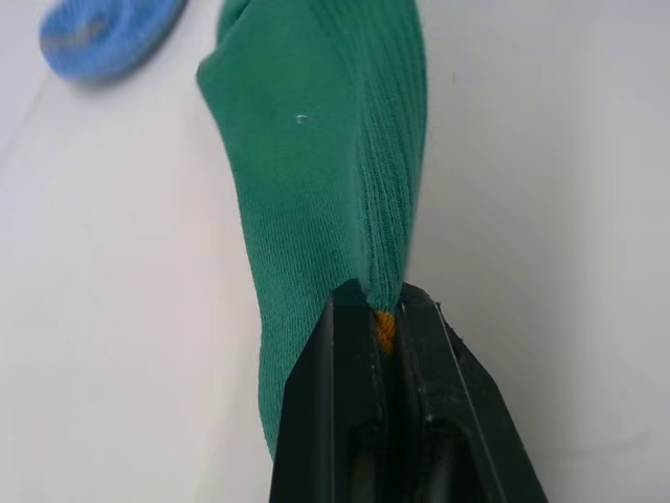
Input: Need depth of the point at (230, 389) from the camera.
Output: ~121 mm
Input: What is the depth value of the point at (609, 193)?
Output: ~107 mm
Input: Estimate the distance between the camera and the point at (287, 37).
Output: ~139 mm
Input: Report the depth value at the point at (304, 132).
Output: ~127 mm
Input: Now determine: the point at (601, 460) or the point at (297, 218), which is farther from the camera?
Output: The point at (297, 218)
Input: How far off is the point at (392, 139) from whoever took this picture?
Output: ~90 mm
